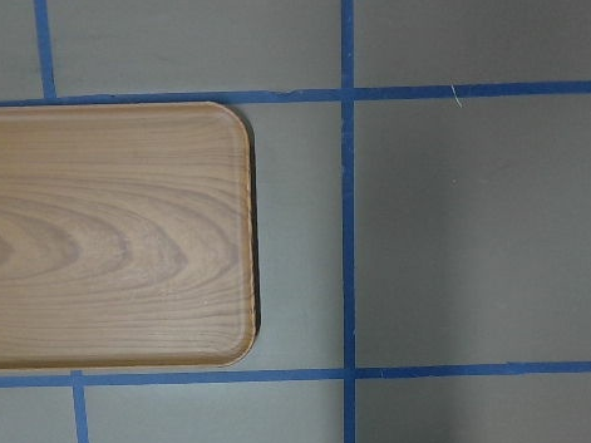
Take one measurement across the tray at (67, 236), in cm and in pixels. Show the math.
Actual size ~ 22.3 cm
Edge pixels: (68, 107), (73, 367)
Apparent size = sqrt((73 - 68)**2 + (367 - 107)**2) = 260 px
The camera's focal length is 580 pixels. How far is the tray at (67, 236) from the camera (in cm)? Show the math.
Depth = focal length * actual size / apparent size = 580 * 22.3 / 260 = 49.7 cm
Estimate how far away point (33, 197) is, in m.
0.486
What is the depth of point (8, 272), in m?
0.498
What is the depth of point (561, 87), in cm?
47.0
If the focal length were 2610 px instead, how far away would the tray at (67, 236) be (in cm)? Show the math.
Depth = focal length * actual size / apparent size = 2610 * 22.3 / 260 = 223.9 cm
